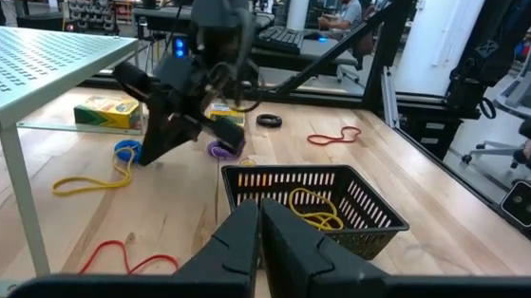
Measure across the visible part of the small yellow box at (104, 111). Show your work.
Physical size ≈ 11.3 cm
Edges: (74, 108), (141, 116)
Apparent size = √((141 - 74)² + (116 - 108)²) = 67 px
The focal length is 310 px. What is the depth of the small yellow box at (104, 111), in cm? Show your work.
Distance = focal length × physical size / apparent size = 310 × 11.3 / 67 = 52.3 cm
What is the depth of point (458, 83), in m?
0.77
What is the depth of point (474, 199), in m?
0.43
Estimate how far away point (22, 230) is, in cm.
30.1
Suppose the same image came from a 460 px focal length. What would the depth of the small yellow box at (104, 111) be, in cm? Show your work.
Distance = focal length × physical size / apparent size = 460 × 11.3 / 67 = 77.6 cm
